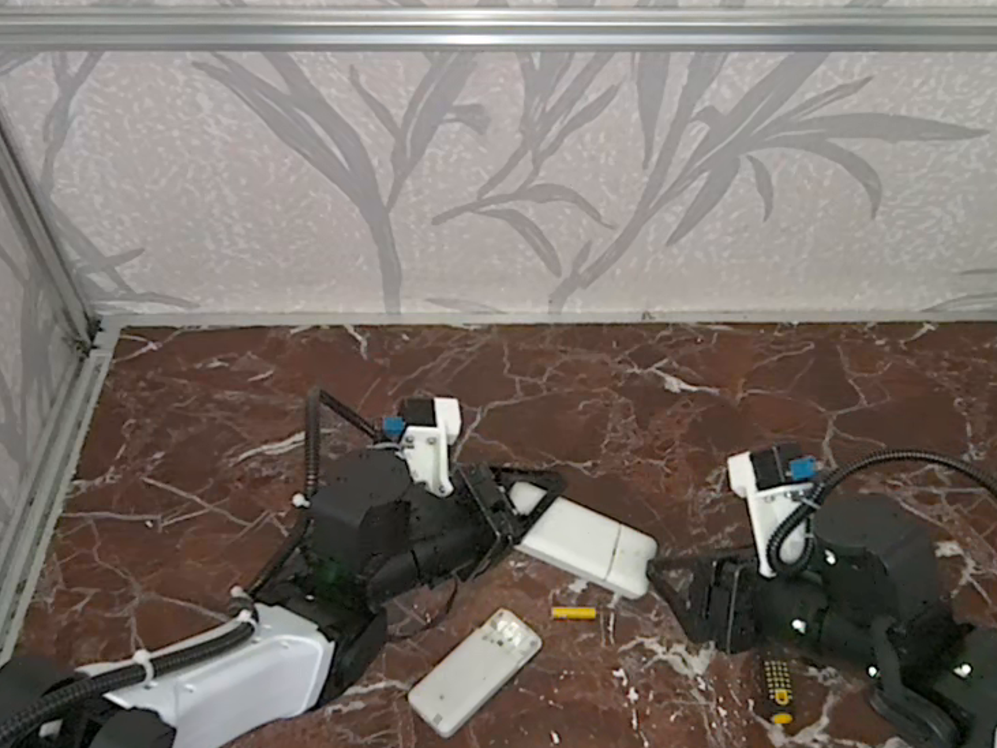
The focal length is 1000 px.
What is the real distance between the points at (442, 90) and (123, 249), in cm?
44.8
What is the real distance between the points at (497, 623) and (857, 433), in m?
0.477
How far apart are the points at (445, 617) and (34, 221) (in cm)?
70.3
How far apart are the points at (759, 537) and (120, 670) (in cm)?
43.1
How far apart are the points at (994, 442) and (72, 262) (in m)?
1.098
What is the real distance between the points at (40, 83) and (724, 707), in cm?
92.1
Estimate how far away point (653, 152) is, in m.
1.118
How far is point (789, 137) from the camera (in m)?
1.100
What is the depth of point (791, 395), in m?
1.177
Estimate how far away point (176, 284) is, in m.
1.252
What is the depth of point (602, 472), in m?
1.108
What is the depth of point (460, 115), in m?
1.077
